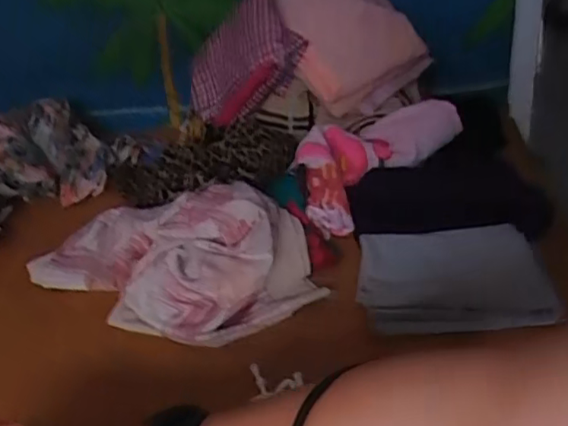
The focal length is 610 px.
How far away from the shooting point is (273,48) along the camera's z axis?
27.82 inches

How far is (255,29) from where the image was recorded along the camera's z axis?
2.439 ft

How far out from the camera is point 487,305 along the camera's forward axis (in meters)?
0.581

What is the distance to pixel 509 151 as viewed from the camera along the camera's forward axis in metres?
0.865

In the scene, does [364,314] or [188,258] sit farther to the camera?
[188,258]

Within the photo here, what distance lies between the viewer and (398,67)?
0.841m

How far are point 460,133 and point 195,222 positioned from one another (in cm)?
37.5

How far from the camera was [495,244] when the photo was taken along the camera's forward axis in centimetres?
67.3

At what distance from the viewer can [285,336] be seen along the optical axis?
577 mm

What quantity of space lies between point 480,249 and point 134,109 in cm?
62.0

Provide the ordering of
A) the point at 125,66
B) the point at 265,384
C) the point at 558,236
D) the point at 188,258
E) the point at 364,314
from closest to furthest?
the point at 265,384 → the point at 364,314 → the point at 188,258 → the point at 558,236 → the point at 125,66

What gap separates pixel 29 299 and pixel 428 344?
437 millimetres

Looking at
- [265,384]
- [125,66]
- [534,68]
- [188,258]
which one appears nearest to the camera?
[265,384]

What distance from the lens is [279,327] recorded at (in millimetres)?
585

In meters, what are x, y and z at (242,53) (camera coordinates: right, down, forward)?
(-0.052, -0.198, 0.754)

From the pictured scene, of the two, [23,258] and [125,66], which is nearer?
[23,258]

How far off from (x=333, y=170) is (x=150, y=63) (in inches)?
16.29

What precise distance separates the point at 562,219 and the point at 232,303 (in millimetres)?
405

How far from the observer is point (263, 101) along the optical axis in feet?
2.604

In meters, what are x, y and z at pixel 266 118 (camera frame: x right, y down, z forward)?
(-0.023, -0.127, 0.816)

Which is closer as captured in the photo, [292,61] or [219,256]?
[219,256]

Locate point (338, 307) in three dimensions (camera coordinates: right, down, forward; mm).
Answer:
(54, 93, 595)

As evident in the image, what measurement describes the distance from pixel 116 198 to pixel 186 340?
339 mm
